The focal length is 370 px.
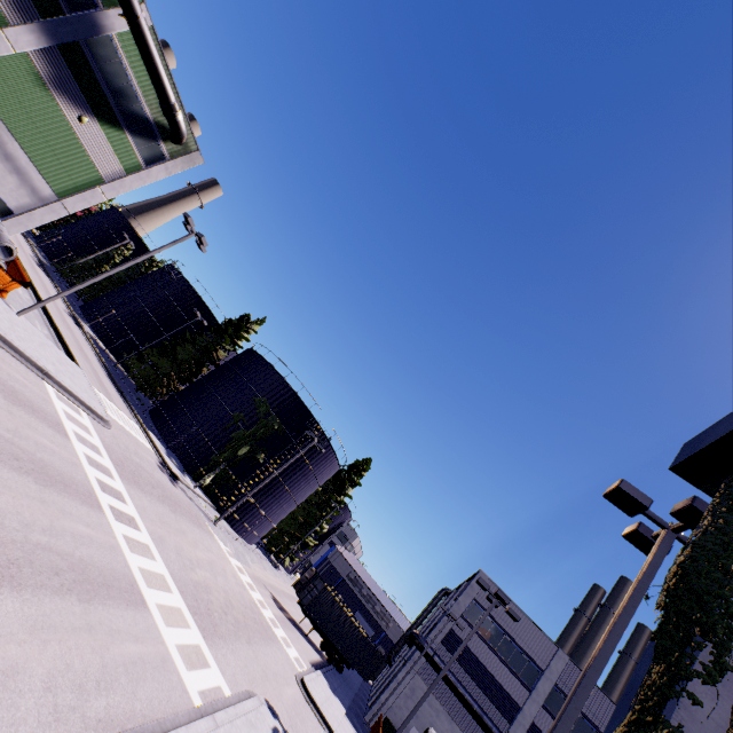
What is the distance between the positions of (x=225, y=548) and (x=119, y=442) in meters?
11.3

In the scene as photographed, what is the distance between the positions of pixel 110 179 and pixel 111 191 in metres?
0.79

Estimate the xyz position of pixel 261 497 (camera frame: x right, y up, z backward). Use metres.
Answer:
(-10.21, -12.78, -35.72)

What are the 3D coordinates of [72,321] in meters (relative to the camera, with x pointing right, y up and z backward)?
(-28.03, 4.32, -34.97)

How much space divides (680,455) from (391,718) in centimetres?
3439

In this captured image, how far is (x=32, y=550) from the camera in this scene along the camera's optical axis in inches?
318

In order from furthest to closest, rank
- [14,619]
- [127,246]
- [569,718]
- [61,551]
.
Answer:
[127,246] → [61,551] → [14,619] → [569,718]

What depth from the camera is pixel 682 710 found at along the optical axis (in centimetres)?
378

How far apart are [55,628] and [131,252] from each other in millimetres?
60817

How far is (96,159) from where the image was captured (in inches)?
950

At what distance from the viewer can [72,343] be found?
27828 millimetres

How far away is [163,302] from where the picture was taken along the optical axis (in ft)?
152

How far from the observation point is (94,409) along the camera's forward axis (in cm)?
1925

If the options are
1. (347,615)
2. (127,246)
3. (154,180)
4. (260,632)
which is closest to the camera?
(260,632)

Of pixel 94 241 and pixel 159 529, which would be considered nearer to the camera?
pixel 159 529

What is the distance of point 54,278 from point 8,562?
50.5m

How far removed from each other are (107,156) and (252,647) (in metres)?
30.4

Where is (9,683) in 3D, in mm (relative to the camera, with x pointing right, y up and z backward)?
(-5445, -4833, -5594)

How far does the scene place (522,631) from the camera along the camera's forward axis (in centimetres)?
3183

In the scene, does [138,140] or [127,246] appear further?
[127,246]

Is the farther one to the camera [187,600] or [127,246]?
[127,246]

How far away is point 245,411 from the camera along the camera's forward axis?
118 ft

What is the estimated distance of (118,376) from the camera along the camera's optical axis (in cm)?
3631
